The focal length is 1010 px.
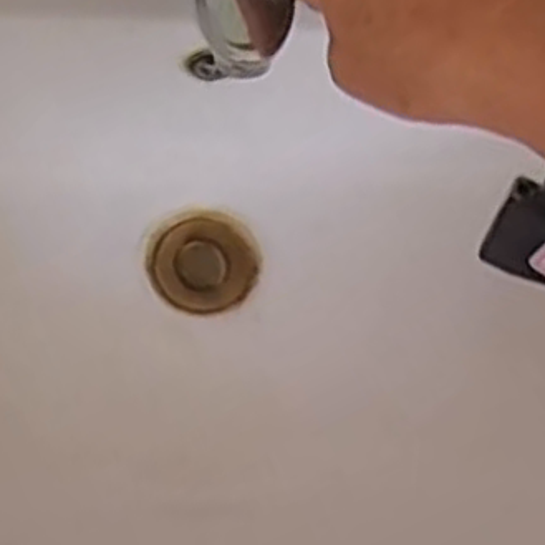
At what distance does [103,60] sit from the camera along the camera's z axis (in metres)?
0.611

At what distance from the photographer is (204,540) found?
52.4cm

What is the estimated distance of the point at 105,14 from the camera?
0.602 m

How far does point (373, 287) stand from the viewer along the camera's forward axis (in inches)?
24.49

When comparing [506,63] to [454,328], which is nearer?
[506,63]

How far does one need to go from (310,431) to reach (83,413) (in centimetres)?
12.9

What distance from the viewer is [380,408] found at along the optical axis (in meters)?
0.580

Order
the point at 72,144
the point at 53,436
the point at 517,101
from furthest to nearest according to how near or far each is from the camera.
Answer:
the point at 72,144, the point at 53,436, the point at 517,101

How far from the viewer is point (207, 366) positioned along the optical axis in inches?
23.84

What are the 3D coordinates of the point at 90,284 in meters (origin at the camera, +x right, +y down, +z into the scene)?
(-0.110, 0.007, 0.607)

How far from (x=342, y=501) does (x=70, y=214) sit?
0.765 feet

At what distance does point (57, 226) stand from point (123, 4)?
0.139m

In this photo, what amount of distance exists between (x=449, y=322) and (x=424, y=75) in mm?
284

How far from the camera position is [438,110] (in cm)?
34.2

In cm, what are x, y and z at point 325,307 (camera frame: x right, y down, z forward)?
(3.2, 2.1, 62.3)

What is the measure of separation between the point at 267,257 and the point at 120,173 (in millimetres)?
106

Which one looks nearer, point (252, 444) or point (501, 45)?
point (501, 45)

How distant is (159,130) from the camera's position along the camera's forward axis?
0.628 meters

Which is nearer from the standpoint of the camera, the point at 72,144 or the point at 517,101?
the point at 517,101

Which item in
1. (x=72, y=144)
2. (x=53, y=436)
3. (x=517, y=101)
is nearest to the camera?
(x=517, y=101)

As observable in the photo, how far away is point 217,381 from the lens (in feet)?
1.967

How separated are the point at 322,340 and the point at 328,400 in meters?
0.040

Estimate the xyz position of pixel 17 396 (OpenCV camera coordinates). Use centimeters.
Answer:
(-14.2, 6.9, 55.6)
